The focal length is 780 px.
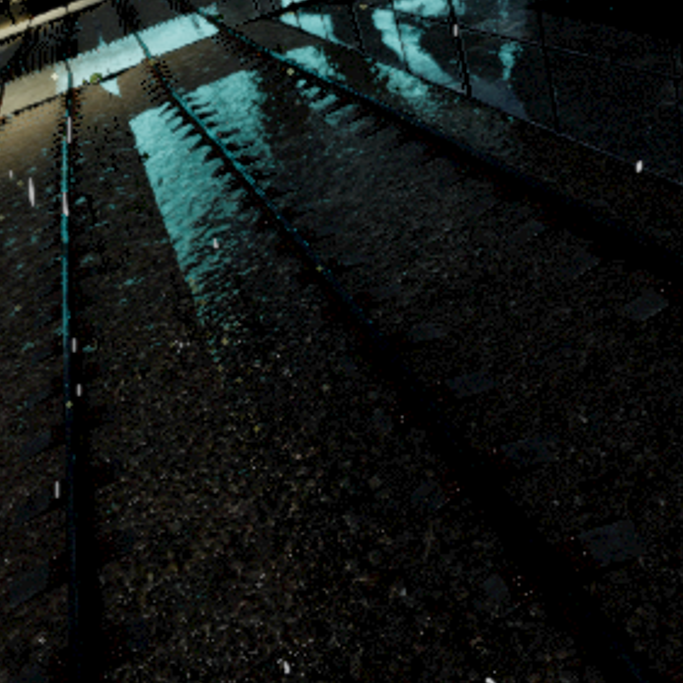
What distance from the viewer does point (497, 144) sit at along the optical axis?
8667mm

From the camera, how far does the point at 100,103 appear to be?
660 inches

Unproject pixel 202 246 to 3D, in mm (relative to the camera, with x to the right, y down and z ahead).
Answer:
(-1605, -1115, 8764)

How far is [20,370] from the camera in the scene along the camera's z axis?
7.40 meters

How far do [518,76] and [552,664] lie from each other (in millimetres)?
8718

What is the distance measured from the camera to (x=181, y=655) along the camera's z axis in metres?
4.36

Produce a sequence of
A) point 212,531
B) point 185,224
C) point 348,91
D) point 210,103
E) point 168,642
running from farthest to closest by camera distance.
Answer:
point 210,103, point 348,91, point 185,224, point 212,531, point 168,642

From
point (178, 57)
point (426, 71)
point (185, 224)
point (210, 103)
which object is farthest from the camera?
point (178, 57)

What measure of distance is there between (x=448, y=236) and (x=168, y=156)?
20.4ft

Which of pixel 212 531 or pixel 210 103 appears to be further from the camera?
pixel 210 103

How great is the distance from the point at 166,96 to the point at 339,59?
12.2ft

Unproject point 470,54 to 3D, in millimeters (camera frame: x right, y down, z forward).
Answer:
(2072, -4693, 12431)

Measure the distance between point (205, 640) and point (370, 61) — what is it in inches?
435

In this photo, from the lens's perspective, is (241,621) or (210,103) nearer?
(241,621)

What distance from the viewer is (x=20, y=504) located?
5734 mm

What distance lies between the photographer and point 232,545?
16.4 feet

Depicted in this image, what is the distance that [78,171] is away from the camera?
12.4 m

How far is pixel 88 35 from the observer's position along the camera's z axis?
28469 millimetres

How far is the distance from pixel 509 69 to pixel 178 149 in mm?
5160

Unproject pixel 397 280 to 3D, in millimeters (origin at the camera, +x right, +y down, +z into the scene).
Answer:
(470, -562, 6872)

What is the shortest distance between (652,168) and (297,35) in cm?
1109

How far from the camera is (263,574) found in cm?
477

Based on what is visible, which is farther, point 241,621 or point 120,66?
point 120,66
